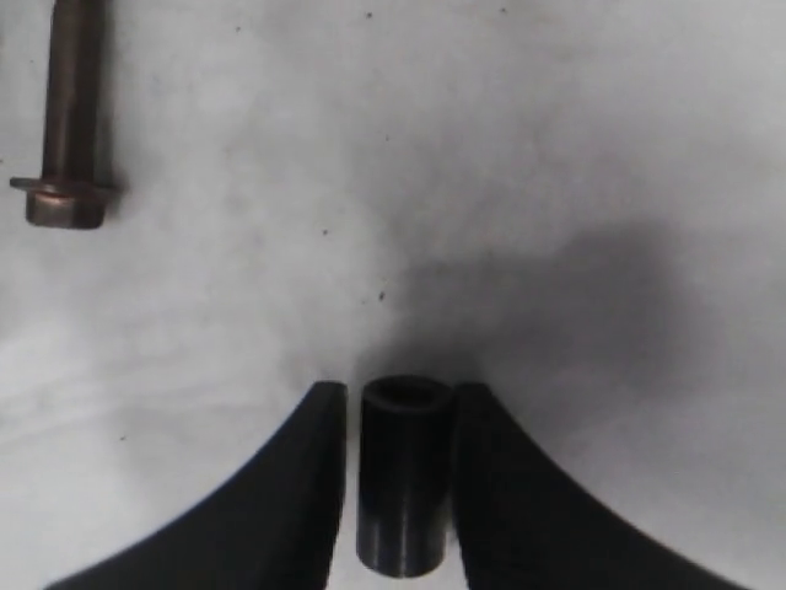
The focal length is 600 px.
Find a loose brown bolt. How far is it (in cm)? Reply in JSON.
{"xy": [73, 117], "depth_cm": 11.9}
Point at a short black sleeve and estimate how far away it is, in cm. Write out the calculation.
Location: (404, 481)
Opposite edges: (358, 474), (450, 480)
Span in pixels = sqrt((450 - 358)^2 + (480 - 474)^2) = 92 px
True span ≈ 1.6 cm
Distance = focal length * true span / span in pixels = 600 * 1.6 / 92 = 10.4 cm
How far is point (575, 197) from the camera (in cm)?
10.4
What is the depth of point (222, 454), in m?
0.136
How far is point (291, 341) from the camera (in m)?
0.125
